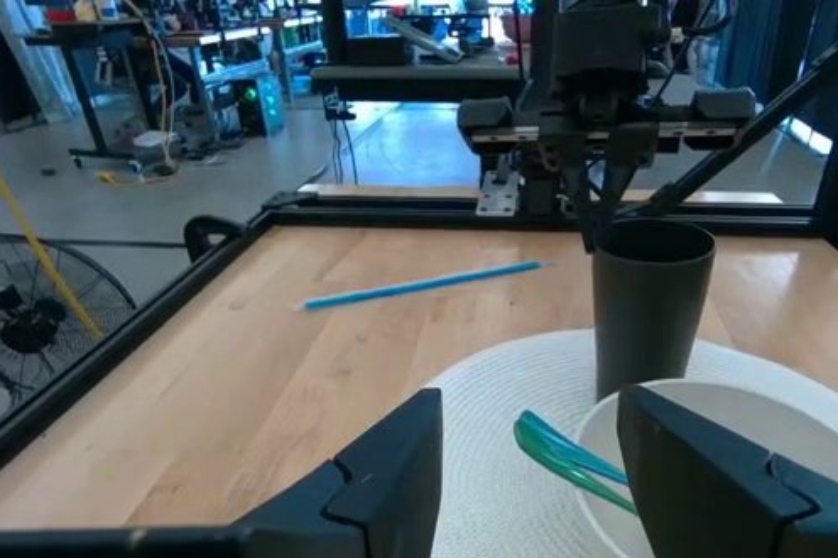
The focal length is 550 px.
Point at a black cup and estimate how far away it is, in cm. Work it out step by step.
Pixel: (649, 246)
Edge pixels: (595, 308), (701, 308)
Span in pixels = 701 − 595 = 106 px
True span ≈ 6.6 cm
Distance = focal length × true span / span in pixels = 550 × 6.6 / 106 = 34.2 cm
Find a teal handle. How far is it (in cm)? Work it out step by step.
Pixel: (533, 445)
Edge pixels: (514, 429), (609, 502)
Span in pixels = √((609 − 514)² + (502 − 429)²) = 120 px
True span ≈ 6.0 cm
Distance = focal length × true span / span in pixels = 550 × 6.0 / 120 = 27.5 cm
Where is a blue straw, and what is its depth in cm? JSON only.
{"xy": [320, 303], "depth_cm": 55.6}
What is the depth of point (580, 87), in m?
0.34
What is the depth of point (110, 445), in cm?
38.2
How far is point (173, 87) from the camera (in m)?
4.21
